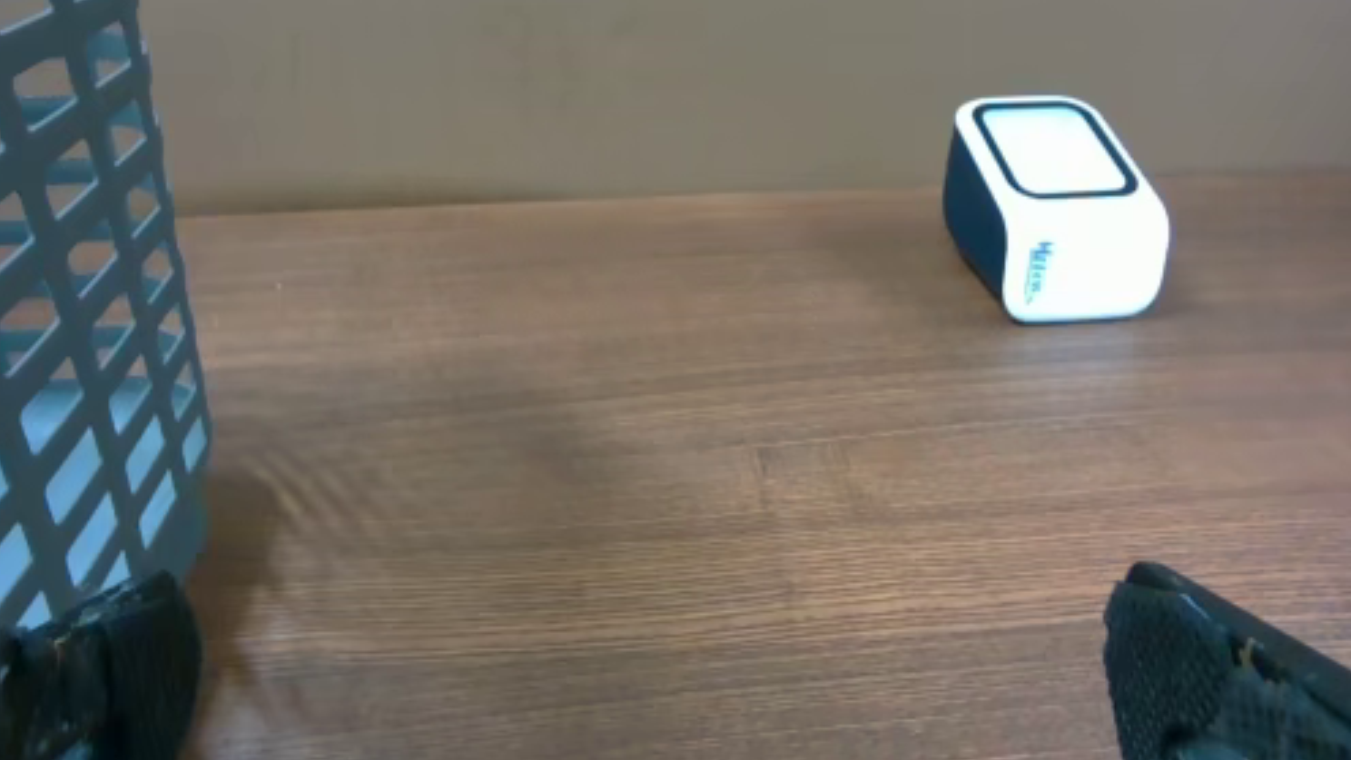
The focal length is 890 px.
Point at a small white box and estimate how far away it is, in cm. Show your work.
Pixel: (1055, 219)
Endpoints: (943, 208), (1164, 208)
Size in pixels = 1164 - 943 = 221 px
Actual size ≈ 12.0 cm
Depth = focal length · actual size / size in pixels = 890 · 12.0 / 221 = 48.3 cm
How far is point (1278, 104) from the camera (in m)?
0.634
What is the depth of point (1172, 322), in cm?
47.4
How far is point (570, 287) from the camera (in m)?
0.516
